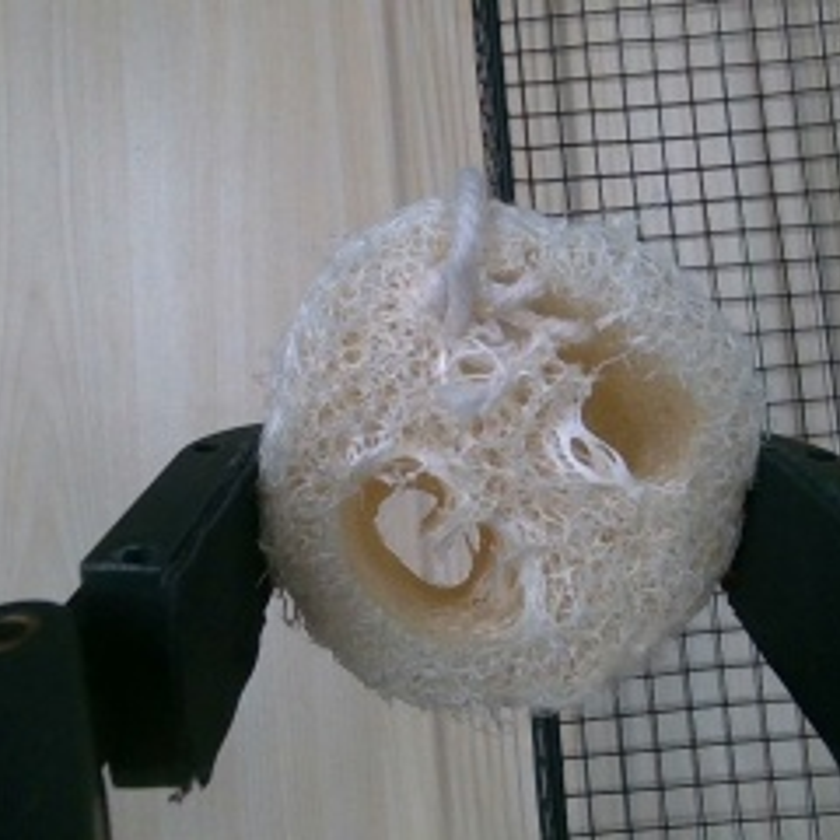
From the image, the width of the loofah near [512, 435] is estimated at 2.2 inches.
Looking at the basket near [806, 131] and the loofah near [512, 435], the one further back is the basket.
